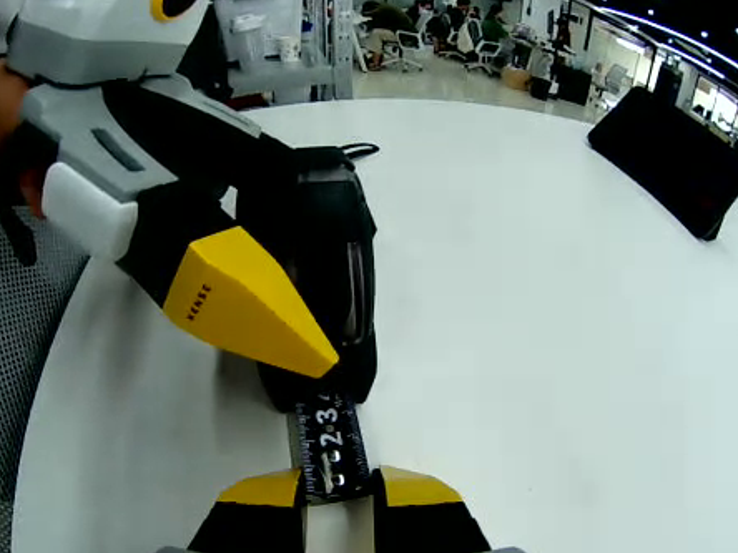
Input: Which of pixel [492, 27] and the case at [326, 271] is at the greater distance from the camera? Return JSON.
Output: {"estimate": "pixel [492, 27]"}
Input: What distance is pixel [447, 439] from the camera at in cm? Return JSON.
Output: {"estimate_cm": 13.0}
Input: Find the distance between pixel [54, 180] and the camera. Use cm. Return JSON.
Output: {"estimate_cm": 6.4}
